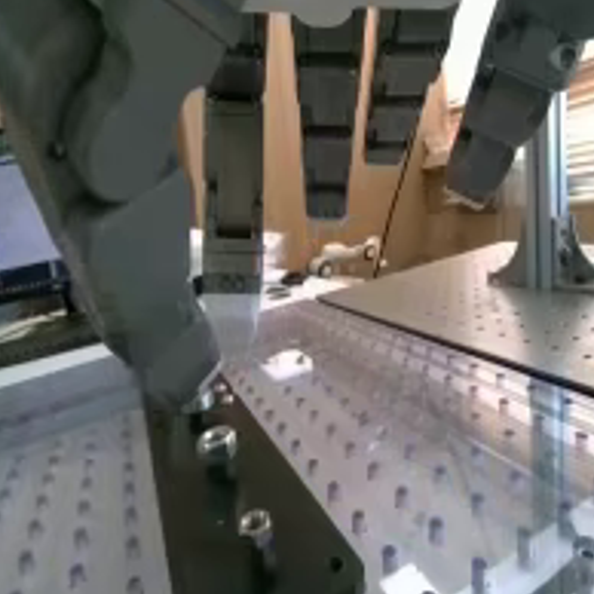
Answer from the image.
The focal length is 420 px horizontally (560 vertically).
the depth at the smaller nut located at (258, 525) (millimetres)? It's about 168 millimetres away.
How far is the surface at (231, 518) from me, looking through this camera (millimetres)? 194 millimetres.
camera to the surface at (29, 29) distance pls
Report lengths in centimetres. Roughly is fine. 6 centimetres.
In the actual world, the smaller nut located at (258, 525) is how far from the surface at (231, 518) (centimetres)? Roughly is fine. approx 3 centimetres
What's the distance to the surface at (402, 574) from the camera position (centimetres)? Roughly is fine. About 16 centimetres from the camera.
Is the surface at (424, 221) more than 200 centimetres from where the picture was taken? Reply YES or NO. YES
